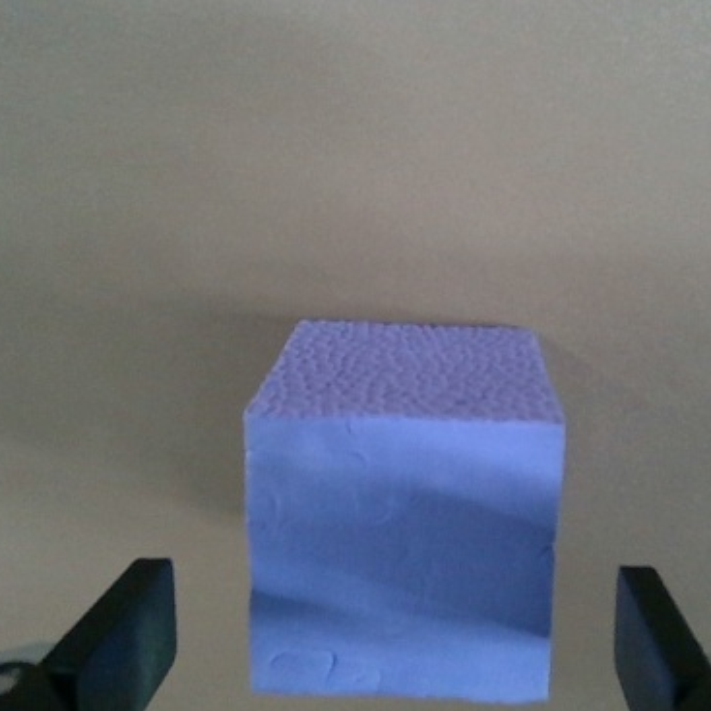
Give me the longest visible dimension of the purple block at pixel (x=403, y=514). Measure in mm. No need to be exact. Digits only. 81
Looking at the purple block at pixel (x=403, y=514), how wide is it, in mm? No need to be exact. Digits only. 57
Give me the depth of the purple block at pixel (x=403, y=514). Measure in mm. No need to be exact. Digits only. 137
